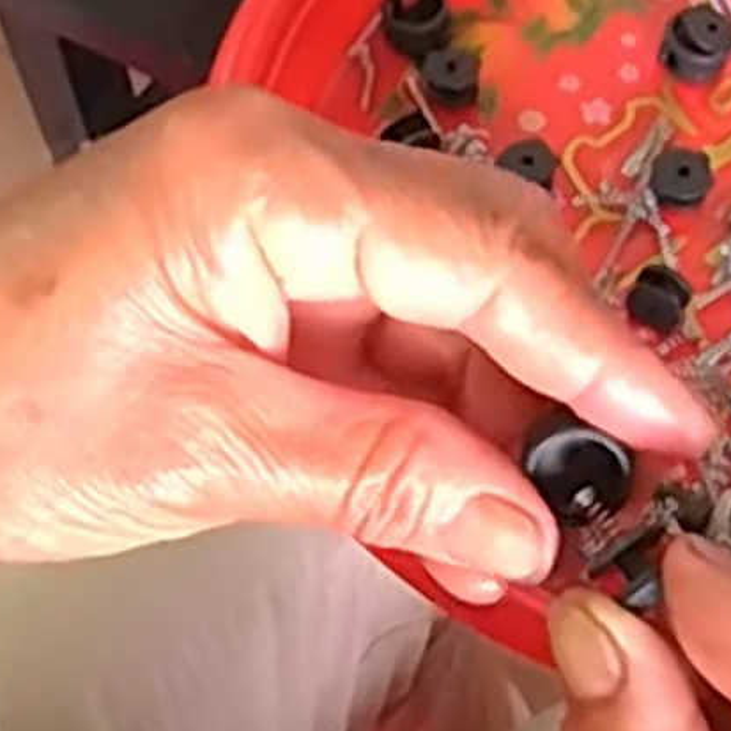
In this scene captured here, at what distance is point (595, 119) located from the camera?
32.5 centimetres

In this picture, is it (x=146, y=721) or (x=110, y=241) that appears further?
(x=146, y=721)

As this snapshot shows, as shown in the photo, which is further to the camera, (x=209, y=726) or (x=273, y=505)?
(x=209, y=726)

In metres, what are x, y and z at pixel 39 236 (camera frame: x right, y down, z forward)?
(-0.044, -0.018, 0.186)

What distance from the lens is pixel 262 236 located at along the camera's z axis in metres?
0.186

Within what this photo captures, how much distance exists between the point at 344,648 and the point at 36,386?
375 millimetres

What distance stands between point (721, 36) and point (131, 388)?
19.7cm

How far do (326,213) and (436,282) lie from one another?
0.059 ft

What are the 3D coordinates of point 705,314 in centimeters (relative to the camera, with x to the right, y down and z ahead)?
(7.6, -1.1, 29.8)

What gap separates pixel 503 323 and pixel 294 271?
0.099 feet

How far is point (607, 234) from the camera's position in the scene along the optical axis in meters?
0.310

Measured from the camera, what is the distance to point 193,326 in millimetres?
189

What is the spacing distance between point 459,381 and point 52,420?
0.227 feet

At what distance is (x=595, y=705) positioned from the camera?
193mm

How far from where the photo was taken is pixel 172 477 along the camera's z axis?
18.9cm

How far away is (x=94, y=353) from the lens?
0.184m

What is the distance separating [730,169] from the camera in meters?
0.314

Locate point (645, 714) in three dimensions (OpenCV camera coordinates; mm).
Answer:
(39, 48, 188)

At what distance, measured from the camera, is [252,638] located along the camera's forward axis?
20.48 inches
